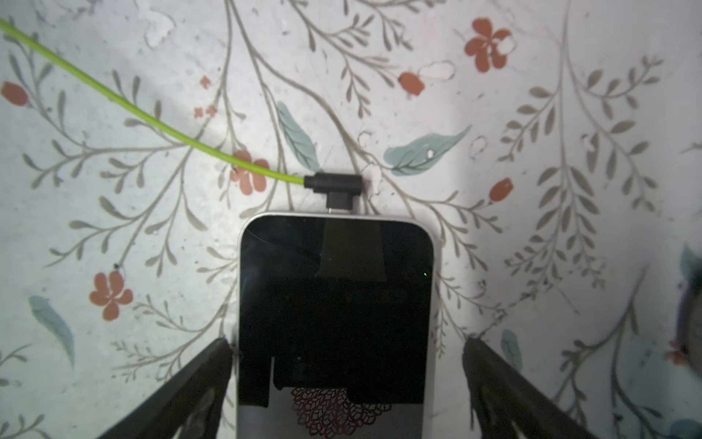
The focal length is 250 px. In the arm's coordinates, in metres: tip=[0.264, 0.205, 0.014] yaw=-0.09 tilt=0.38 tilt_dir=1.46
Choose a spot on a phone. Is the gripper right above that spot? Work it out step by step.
Phone: at (335, 323)
Spot straight below the gripper: (350, 352)
Gap right in the image: about -0.005 m
Gap up in the image: about 0.011 m
Image right, in the arm's axes = (cos(yaw), sin(yaw)) = (cos(-0.09), sin(-0.09)) = (0.996, -0.090)
Image up, in the arm's axes = (-sin(yaw), cos(yaw)) = (0.090, 0.996)
Move = gap right * image right + gap up * image up = -0.005 * (0.996, -0.090) + 0.011 * (0.090, 0.996) = (-0.004, 0.011) m
Goal = tip + move = (0.264, 0.205) + (-0.004, 0.011) = (0.260, 0.216) m
Length of the move = sqrt((-0.004)^2 + 0.011^2) = 0.012 m
Lined up (within 0.02 m)? 0.012 < 0.02, so yes
